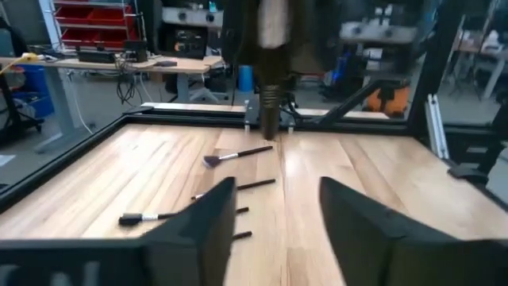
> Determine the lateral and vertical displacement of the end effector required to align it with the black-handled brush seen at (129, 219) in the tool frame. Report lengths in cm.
18.1 left, then 15.7 down
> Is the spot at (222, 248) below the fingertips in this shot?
yes
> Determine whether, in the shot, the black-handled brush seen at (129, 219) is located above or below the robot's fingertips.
below
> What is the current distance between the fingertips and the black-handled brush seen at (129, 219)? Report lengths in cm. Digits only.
30.8
